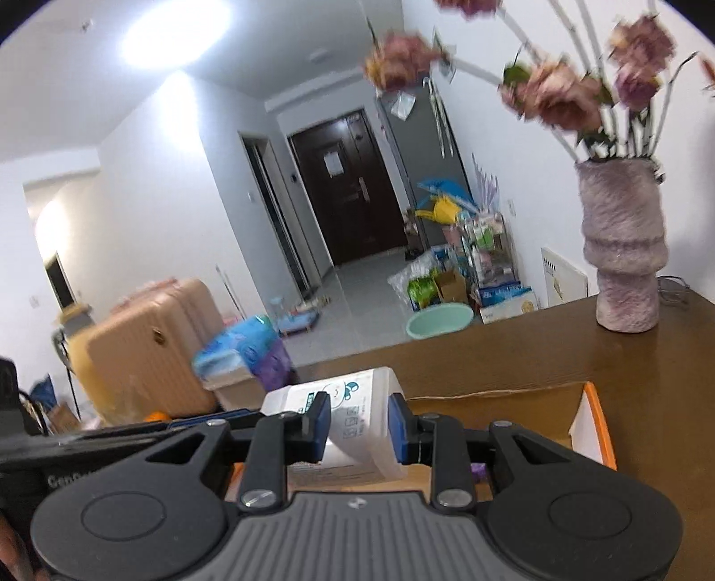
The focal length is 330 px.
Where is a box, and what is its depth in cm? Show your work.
Pixel: (450, 283)
Edges: (438, 289), (466, 286)
Size in pixels = √((466 − 438)² + (289 − 286)²) = 28 px
Physical size ≈ 18.9 cm
Depth = focal length × physical size / size in pixels = 330 × 18.9 / 28 = 222.7 cm
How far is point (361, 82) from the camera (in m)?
3.669
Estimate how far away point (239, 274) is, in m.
2.720
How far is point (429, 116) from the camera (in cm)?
240.3
